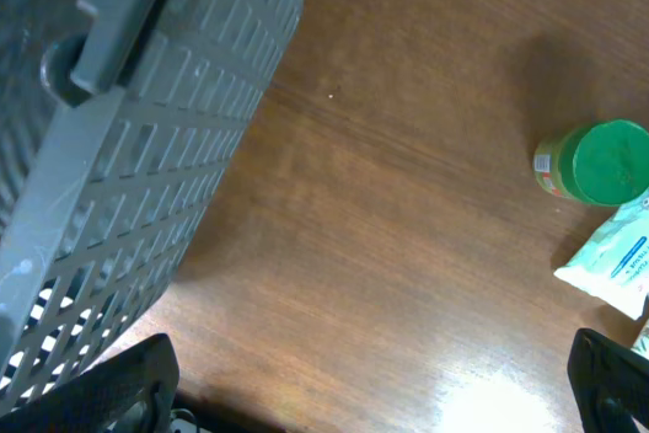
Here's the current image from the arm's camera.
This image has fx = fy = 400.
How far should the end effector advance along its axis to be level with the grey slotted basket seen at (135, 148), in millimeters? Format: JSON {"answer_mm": 97}
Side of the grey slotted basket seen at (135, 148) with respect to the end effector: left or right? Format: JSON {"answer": "left"}
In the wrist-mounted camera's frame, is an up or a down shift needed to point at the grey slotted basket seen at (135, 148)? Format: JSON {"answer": "up"}
